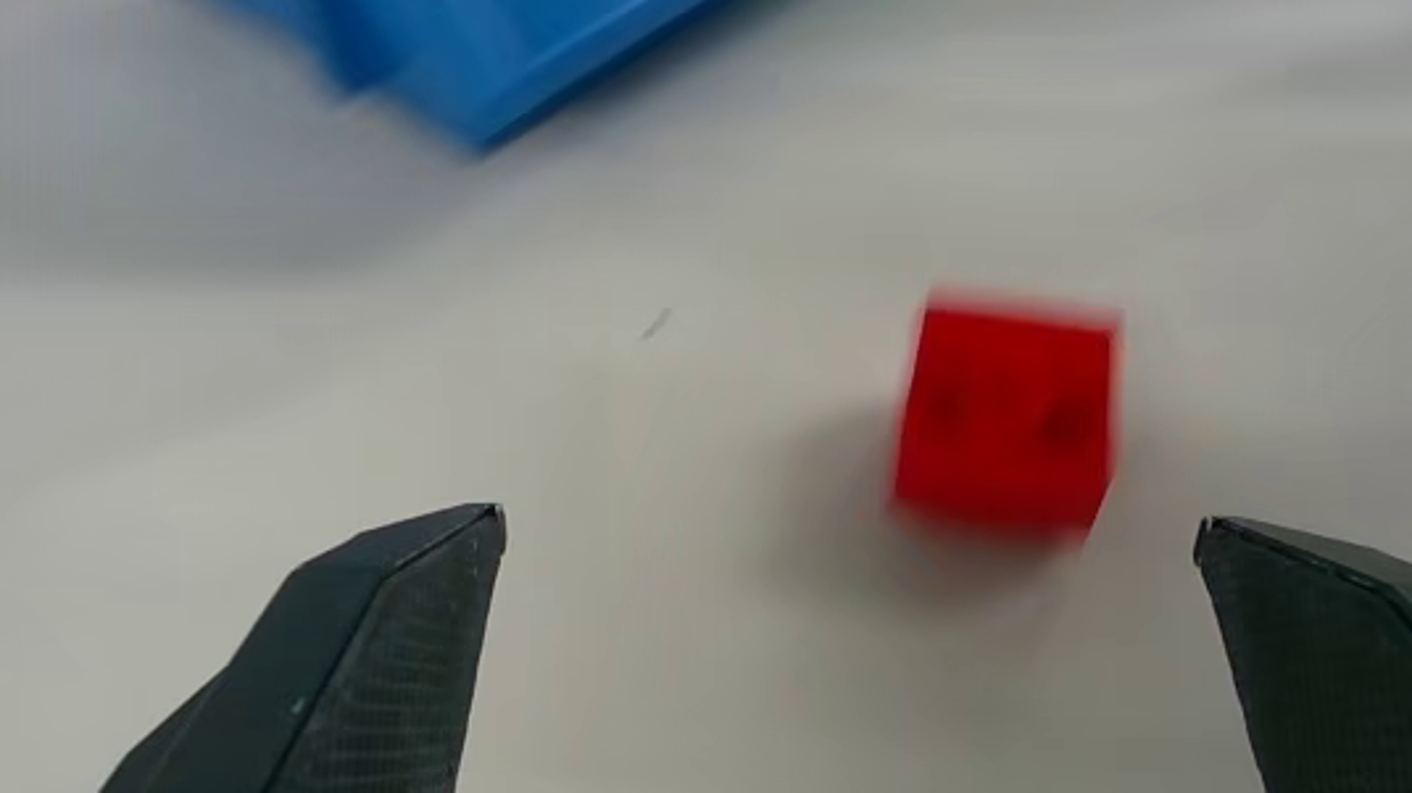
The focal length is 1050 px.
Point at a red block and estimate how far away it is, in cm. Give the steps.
Location: (1004, 449)
Edge pixels: (997, 528), (1024, 306)
Size in pixels = √((1024 - 997)² + (528 - 306)²) = 224 px
True size ≈ 3.6 cm
Distance from the camera = focal length × true size / size in pixels = 1050 × 3.6 / 224 = 16.9 cm
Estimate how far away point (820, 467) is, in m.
0.171
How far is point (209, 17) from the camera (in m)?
0.289
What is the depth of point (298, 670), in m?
0.066
